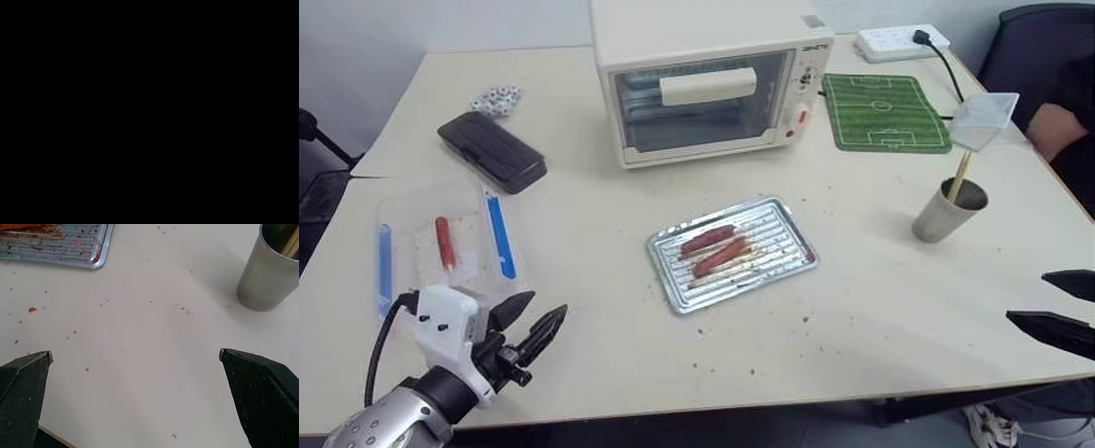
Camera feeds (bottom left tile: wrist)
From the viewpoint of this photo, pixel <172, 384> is 24.9 centimetres away.
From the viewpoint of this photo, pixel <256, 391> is 8.2 centimetres away.
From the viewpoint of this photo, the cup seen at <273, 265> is 23.3 centimetres away.
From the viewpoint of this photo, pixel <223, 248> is 31.7 centimetres away.
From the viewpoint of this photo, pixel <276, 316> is 28.2 centimetres away.
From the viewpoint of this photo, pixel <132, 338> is 26.8 centimetres away.
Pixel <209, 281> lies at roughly 29.9 centimetres from the camera.
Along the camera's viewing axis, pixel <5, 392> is 6.1 centimetres out.
